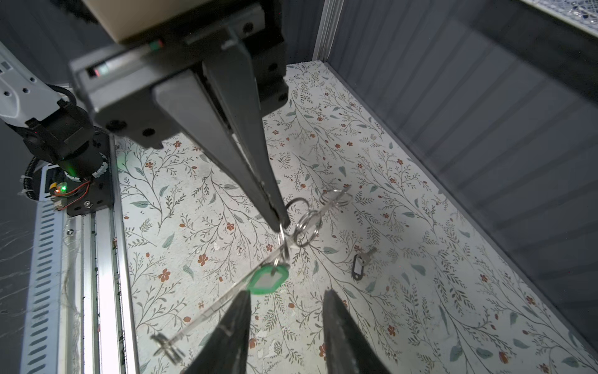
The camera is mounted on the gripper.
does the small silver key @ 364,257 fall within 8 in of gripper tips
No.
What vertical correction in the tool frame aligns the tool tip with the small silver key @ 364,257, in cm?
Down by 23.3 cm.
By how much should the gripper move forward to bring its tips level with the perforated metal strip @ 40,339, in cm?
11.2 cm.
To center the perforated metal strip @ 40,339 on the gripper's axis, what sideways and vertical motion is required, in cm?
Left by 34.7 cm; down by 23.3 cm.
